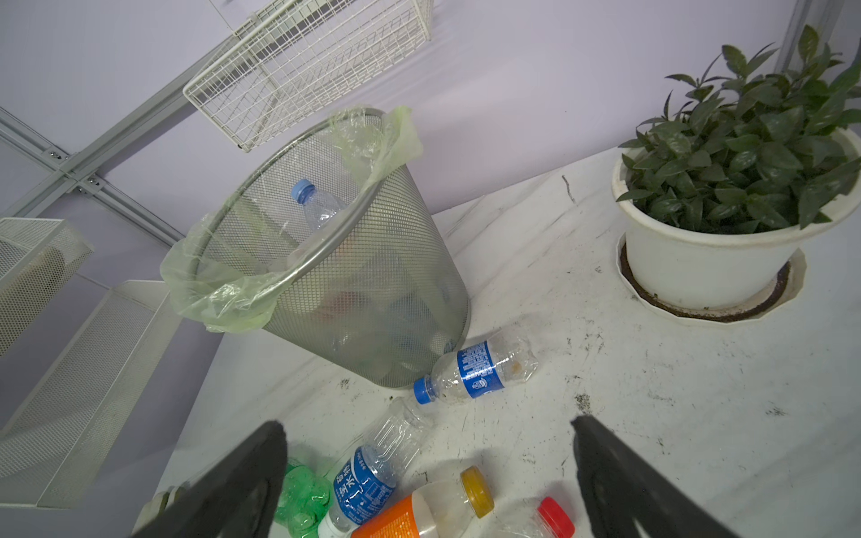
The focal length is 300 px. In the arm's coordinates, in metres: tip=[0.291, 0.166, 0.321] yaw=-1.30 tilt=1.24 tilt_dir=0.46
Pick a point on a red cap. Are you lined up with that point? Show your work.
Red cap: pixel (551, 512)
Going straight down, the gripper lands at: (571, 510)
Gap right in the image ≈ -0.014 m
Gap up in the image ≈ -0.003 m
Image right, in the arm's axes = (cos(yaw), sin(yaw)) = (cos(-1.30), sin(-1.30)) = (0.267, -0.964)
Image up, in the arm's axes = (-sin(yaw), cos(yaw)) = (0.964, 0.267)
Move = gap right × image right + gap up × image up = -0.014 × (0.267, -0.964) + (-0.003) × (0.964, 0.267) = (-0.007, 0.013) m
Goal = tip + move = (0.291, 0.166) + (-0.007, 0.013) = (0.284, 0.179) m
Length of the move = √((-0.007)² + 0.013²) = 0.015 m
Lined up (within 0.02 m)? 0.015 < 0.02, so yes
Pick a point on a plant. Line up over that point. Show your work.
Plant: pixel (742, 167)
Going straight down, the gripper lands at: (571, 510)
Gap right in the image ≈ 0.209 m
Gap up in the image ≈ 0.183 m
Image right, in the arm's axes = (cos(yaw), sin(yaw)) = (cos(-1.30), sin(-1.30)) = (0.267, -0.964)
Image up, in the arm's axes = (-sin(yaw), cos(yaw)) = (0.964, 0.267)
Move = gap right × image right + gap up × image up = 0.209 × (0.267, -0.964) + 0.183 × (0.964, 0.267) = (0.232, -0.153) m
Goal = tip + move = (0.291, 0.166) + (0.232, -0.153) = (0.523, 0.013) m
Length of the move = √(0.232² + (-0.153)²) = 0.278 m
Lined up before the move (within 0.02 m)? 0.278 ≥ 0.02, so no
